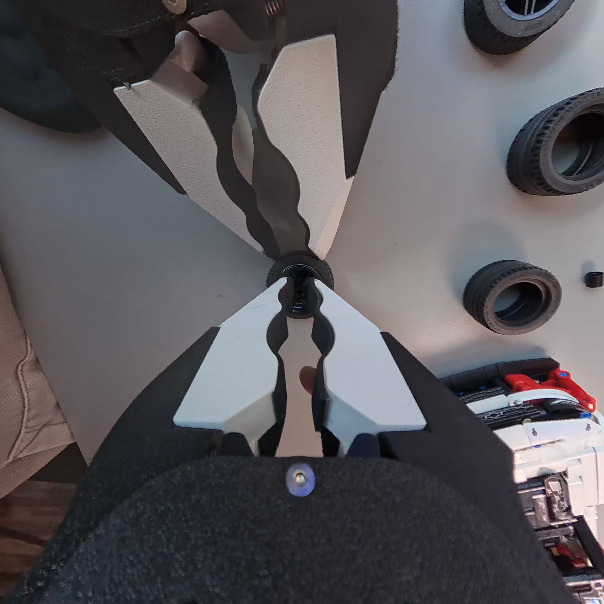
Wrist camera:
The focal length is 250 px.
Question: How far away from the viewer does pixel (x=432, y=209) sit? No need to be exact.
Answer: about 15 cm

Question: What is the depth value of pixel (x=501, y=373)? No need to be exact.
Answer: about 18 cm

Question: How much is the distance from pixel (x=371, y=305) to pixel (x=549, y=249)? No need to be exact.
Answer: about 11 cm

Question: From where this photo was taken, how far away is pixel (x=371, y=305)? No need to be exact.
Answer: about 18 cm

